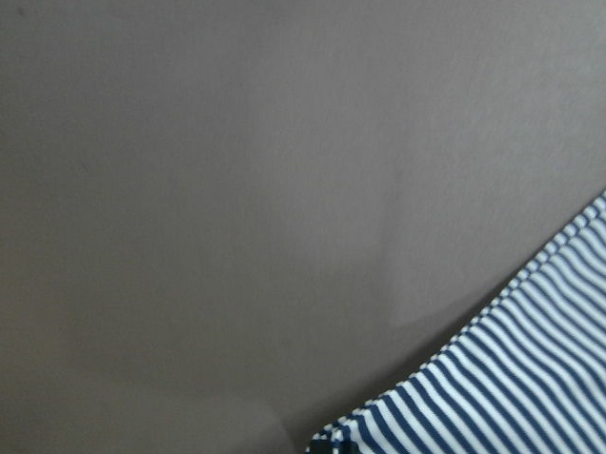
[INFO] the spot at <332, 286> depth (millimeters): 185
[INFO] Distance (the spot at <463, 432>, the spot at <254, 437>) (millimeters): 81
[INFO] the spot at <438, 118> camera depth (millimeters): 196
